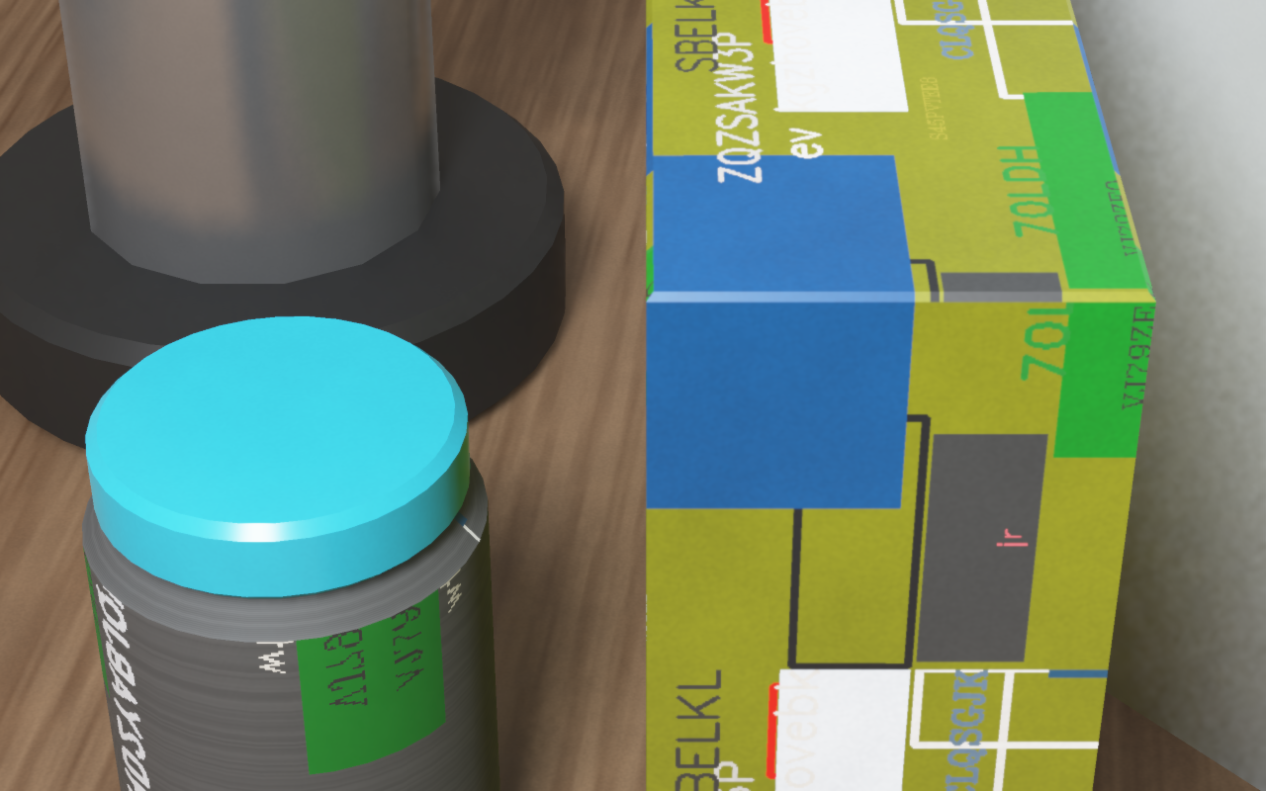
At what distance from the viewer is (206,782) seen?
44.3cm

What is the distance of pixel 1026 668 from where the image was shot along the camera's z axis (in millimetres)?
318

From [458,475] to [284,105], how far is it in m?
0.17

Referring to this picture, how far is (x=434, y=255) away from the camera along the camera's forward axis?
615mm

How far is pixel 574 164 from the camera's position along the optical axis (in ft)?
2.36

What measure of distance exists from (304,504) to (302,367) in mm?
38

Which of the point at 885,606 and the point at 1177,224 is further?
the point at 1177,224

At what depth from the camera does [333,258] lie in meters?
0.61

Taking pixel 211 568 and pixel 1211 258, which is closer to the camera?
pixel 211 568

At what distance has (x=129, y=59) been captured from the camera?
57.9cm

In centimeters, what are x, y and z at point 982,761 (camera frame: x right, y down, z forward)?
(4.3, 4.5, 32.7)

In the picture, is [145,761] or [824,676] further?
[145,761]

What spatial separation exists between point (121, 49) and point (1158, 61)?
0.23 m

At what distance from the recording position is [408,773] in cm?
44.8

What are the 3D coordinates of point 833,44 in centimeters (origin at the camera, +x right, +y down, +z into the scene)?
(2.5, -4.4, 33.5)

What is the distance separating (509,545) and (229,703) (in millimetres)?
159

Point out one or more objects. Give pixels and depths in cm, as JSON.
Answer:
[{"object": "jar", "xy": [292, 566], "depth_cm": 41.7}]

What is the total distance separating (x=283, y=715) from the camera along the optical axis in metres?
0.43
